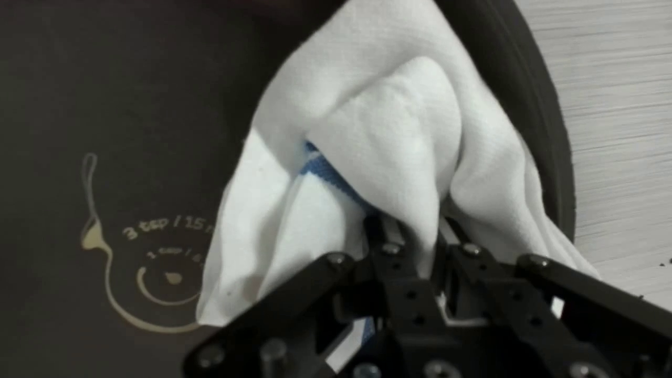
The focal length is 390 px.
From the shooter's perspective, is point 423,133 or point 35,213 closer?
point 423,133

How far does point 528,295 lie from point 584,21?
0.153 meters

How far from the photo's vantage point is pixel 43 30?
0.457 feet

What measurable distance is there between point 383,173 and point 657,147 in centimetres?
18.8

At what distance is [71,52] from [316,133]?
9.7cm

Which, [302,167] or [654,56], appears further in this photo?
[654,56]

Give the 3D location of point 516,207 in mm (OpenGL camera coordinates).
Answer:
(68, -6, -145)

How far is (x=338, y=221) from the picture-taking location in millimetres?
146

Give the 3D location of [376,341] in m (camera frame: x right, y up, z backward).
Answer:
(0.010, -0.036, -0.092)

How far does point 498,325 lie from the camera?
0.094 meters

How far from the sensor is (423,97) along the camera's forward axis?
0.431 feet

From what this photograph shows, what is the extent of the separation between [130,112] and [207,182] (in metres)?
0.041

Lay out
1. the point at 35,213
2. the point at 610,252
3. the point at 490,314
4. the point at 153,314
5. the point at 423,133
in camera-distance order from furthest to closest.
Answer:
the point at 610,252, the point at 153,314, the point at 35,213, the point at 423,133, the point at 490,314

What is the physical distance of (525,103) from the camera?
0.507 ft

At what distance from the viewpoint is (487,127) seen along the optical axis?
13.9 cm

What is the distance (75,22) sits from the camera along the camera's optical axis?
140 mm

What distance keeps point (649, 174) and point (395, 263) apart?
19.8cm

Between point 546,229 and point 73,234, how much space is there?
198mm

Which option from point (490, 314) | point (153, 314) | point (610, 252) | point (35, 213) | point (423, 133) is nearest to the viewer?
point (490, 314)

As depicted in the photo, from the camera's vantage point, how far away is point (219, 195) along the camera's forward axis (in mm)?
174

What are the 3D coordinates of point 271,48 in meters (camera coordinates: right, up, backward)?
(-0.026, 0.058, -0.157)

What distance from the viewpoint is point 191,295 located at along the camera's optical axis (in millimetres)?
188

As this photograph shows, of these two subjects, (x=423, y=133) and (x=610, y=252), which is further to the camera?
(x=610, y=252)
